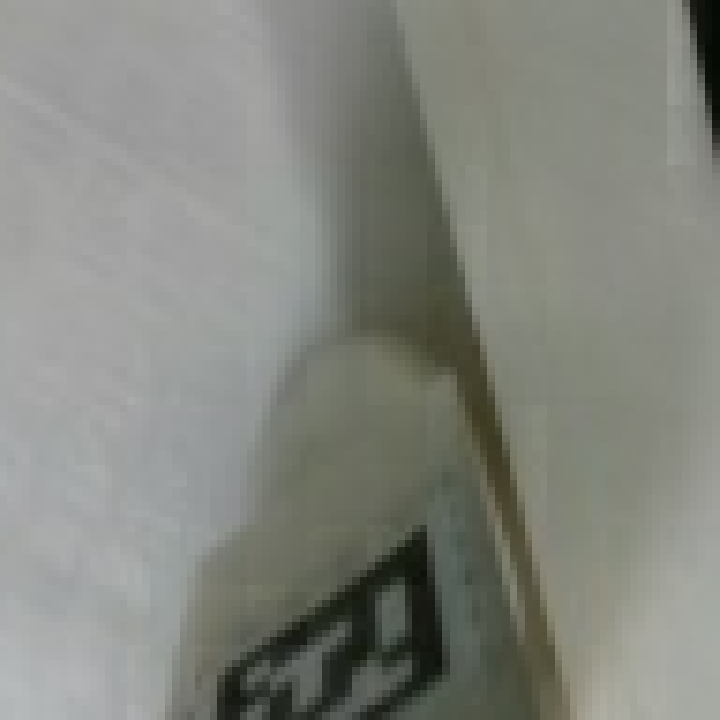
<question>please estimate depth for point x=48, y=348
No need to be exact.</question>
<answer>15 centimeters</answer>
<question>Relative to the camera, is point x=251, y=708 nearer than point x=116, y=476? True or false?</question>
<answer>true</answer>
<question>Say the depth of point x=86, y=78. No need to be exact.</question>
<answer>15 centimeters</answer>
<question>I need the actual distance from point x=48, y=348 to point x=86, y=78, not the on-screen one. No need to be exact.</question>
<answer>2 centimeters</answer>
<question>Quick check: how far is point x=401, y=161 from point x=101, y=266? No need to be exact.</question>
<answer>4 centimeters</answer>
